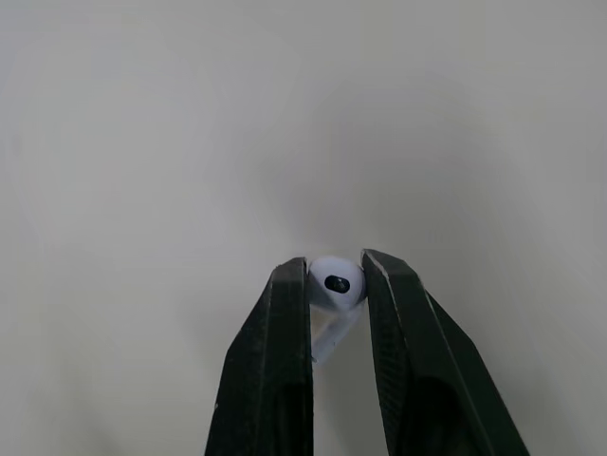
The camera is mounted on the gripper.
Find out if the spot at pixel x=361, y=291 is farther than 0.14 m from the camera No.
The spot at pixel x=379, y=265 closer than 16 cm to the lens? Yes.
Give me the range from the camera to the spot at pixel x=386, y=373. About 6.9 cm from the camera.
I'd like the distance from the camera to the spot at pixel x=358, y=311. I'd estimate 9.6 cm.
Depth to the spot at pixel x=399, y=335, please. Around 6.6 cm.
